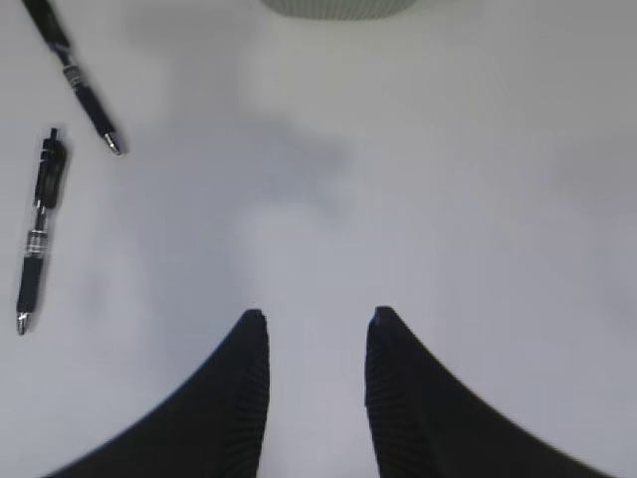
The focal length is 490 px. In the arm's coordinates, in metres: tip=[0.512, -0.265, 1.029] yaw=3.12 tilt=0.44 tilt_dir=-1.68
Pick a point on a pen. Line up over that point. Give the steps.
Pen: pixel (54, 153)
Spot straight below the gripper: (296, 257)
Error right in the image ≈ -0.172 m
Error up in the image ≈ 0.075 m
Image right, in the arm's axes = (cos(yaw), sin(yaw)) = (cos(3.12), sin(3.12)) = (-1.000, 0.022)
Image up, in the arm's axes = (-sin(yaw), cos(yaw)) = (-0.022, -1.000)
Move = error right · image right + error up · image up = -0.172 · (-1.000, 0.022) + 0.075 · (-0.022, -1.000) = (0.170, -0.079) m
Target = tip + move = (0.512, -0.265) + (0.170, -0.079) = (0.682, -0.344) m
Length of the move = √(0.170² + (-0.079)²) = 0.187 m
Lined up already (within 0.02 m)? 0.187 ≥ 0.02, so no
